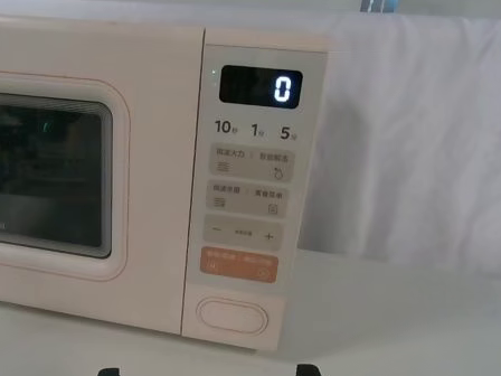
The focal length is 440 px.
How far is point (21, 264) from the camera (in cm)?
38.2
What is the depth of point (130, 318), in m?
0.38
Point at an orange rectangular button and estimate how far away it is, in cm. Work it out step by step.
Location: (218, 261)
Endpoints: (200, 258), (276, 270)
Apparent span = sqrt((276 - 200)**2 + (270 - 258)**2) = 77 px
True span ~ 5.9 cm
Depth = focal length * true span / apparent span = 440 * 5.9 / 77 = 33.7 cm
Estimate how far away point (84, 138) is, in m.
0.33
